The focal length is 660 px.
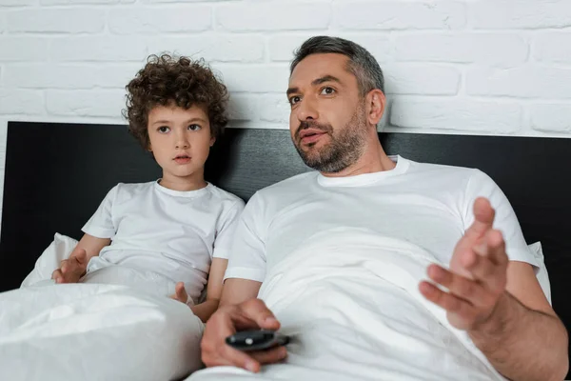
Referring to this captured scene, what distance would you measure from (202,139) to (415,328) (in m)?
0.83

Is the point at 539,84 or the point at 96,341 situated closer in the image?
the point at 96,341

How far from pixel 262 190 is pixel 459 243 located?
2.87ft

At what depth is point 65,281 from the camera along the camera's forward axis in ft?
4.89

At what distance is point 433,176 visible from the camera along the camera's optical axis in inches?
58.4

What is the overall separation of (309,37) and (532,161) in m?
0.68

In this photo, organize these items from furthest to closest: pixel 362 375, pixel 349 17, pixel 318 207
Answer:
pixel 349 17
pixel 318 207
pixel 362 375

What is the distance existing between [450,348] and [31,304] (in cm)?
71

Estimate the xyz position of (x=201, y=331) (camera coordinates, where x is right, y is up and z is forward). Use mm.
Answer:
(-150, -251, 1181)

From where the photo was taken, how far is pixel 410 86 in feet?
5.78

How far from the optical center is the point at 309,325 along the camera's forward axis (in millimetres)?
1151

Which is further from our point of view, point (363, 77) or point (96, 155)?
point (96, 155)

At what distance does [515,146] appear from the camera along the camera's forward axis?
164cm

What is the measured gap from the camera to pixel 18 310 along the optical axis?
43.0 inches

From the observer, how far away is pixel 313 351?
1083 millimetres

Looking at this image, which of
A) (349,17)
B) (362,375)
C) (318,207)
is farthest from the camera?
(349,17)

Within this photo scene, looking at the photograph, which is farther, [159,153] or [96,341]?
[159,153]

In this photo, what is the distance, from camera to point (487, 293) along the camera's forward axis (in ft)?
2.71

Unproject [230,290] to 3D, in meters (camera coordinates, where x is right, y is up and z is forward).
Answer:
(-0.13, -0.23, 1.53)

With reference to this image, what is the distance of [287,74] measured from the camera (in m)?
1.86

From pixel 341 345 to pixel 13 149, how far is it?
143cm

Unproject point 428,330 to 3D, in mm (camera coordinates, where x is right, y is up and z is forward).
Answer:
(248, -241, 1149)

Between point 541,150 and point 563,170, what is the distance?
7 cm
